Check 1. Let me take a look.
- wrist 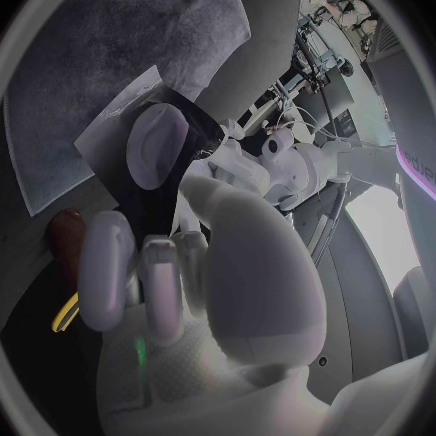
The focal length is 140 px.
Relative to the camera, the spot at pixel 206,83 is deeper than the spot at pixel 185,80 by 1.6 in.
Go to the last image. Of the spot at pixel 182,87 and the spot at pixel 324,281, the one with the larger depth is the spot at pixel 324,281.
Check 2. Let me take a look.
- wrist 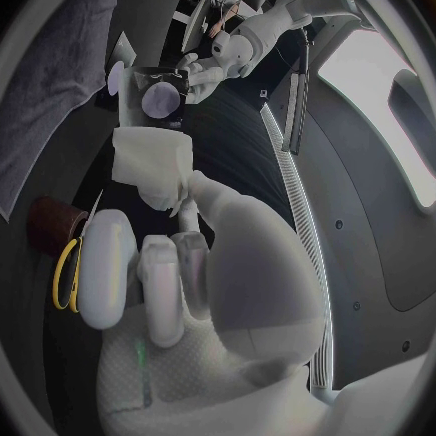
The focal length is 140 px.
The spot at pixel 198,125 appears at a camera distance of 49.0 in.
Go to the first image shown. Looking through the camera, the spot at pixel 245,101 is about 18.3 in away.
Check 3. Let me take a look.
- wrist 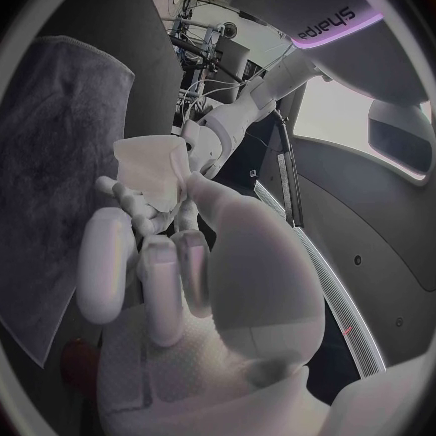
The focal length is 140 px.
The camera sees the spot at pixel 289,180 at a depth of 26.6 in.
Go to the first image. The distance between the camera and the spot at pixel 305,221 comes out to 87.0 in.
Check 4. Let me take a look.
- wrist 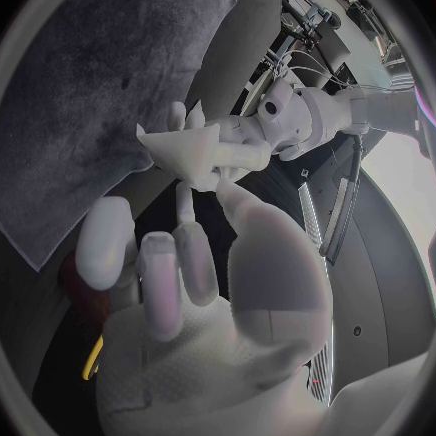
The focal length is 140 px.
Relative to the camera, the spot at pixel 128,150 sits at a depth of 6.7 in.
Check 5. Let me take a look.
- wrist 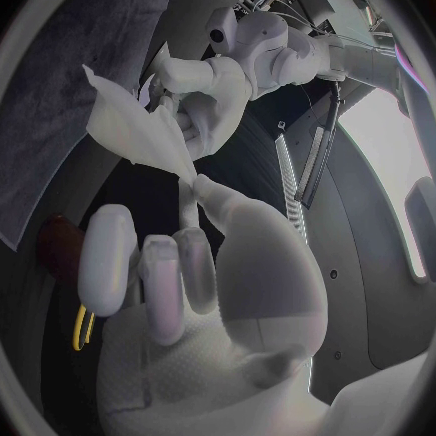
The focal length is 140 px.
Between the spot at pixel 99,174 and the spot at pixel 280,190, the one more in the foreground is the spot at pixel 99,174.
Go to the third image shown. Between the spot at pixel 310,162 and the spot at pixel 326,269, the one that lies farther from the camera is the spot at pixel 310,162.
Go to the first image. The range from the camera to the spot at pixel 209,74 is 8.1 in.
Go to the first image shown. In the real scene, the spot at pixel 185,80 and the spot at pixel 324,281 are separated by 75.9 in, point to point.
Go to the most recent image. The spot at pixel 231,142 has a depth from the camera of 58.0 in.
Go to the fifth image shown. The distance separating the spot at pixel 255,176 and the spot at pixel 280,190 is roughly 22.9 in.
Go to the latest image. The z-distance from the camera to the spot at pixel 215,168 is 46.6 in.
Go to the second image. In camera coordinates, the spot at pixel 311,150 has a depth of 54.5 in.
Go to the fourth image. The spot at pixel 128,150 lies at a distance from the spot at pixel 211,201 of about 35.9 in.
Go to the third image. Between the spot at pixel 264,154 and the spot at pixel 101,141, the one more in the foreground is the spot at pixel 101,141.
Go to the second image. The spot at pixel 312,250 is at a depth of 47.7 in.
